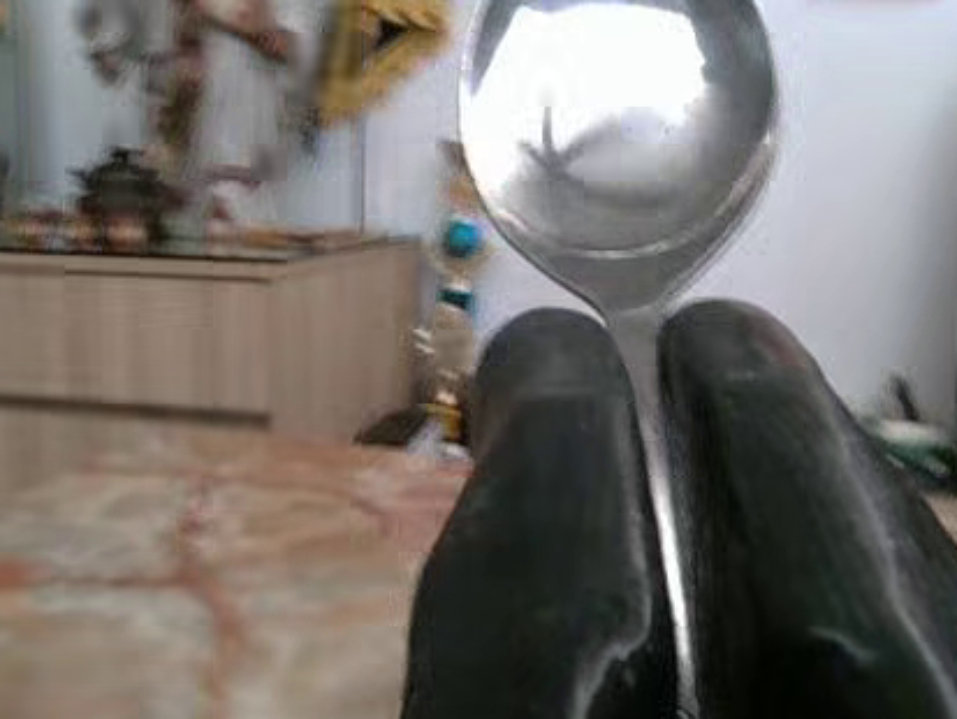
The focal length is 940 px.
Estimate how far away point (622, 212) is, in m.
0.114
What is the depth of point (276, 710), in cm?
41.7
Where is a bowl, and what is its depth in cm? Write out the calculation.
Location: (619, 107)
Endpoints: (484, 9), (758, 192)
Apparent size = √((758 − 484)² + (192 − 9)²) = 329 px
Actual size ≈ 4.4 cm
Distance from the camera = focal length × actual size / apparent size = 940 × 4.4 / 329 = 12.6 cm
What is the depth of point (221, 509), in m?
0.686
